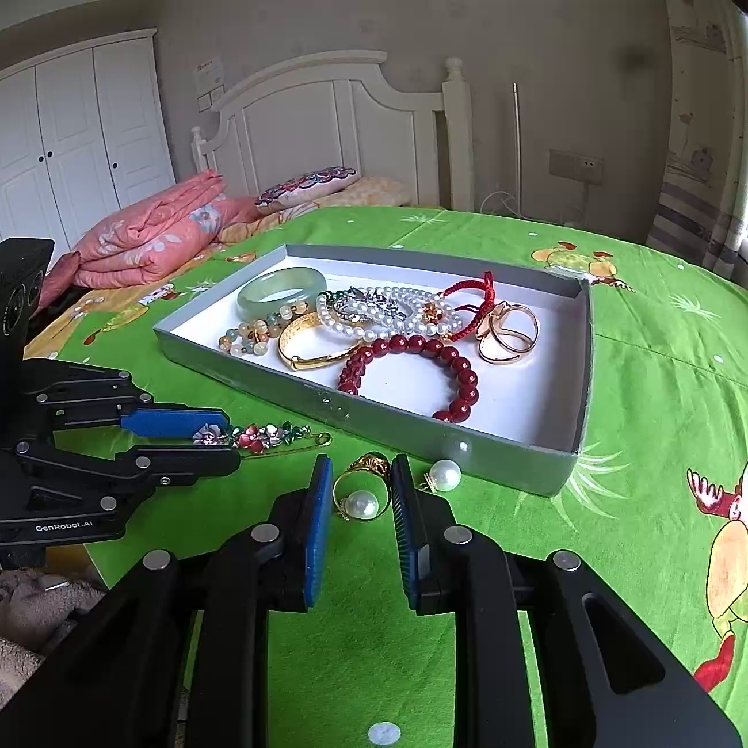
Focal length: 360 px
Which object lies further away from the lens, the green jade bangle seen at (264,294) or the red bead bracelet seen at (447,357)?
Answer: green jade bangle
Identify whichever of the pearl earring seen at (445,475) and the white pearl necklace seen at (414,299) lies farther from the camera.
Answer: white pearl necklace
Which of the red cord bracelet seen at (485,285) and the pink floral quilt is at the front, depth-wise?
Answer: red cord bracelet
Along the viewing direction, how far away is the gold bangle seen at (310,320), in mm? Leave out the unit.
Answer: 258
